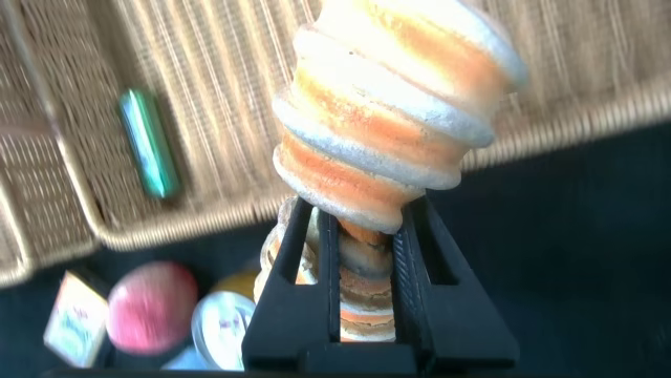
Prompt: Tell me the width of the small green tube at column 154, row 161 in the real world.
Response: 2.8 centimeters

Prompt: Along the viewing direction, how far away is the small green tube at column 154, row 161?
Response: 27.0 centimeters

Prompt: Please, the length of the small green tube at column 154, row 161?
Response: 8.8 centimeters

